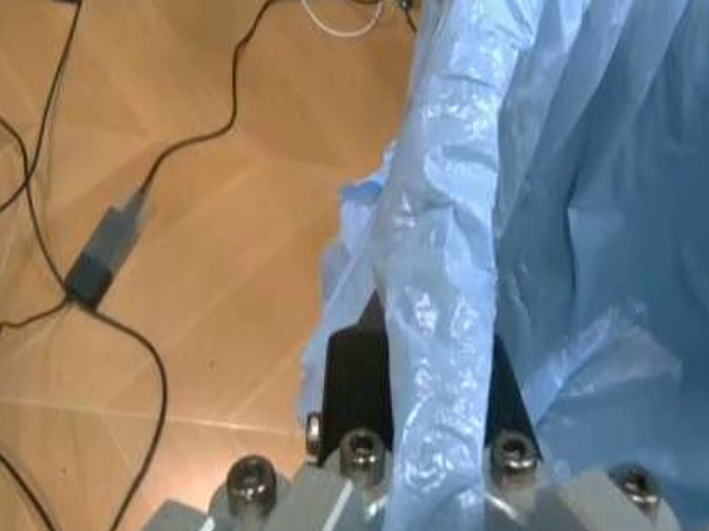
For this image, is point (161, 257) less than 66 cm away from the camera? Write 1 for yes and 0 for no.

0

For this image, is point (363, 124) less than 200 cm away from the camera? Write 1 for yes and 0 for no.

1

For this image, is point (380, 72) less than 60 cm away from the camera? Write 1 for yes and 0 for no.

0

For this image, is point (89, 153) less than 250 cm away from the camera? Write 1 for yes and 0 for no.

1

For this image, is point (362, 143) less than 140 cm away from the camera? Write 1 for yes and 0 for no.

1

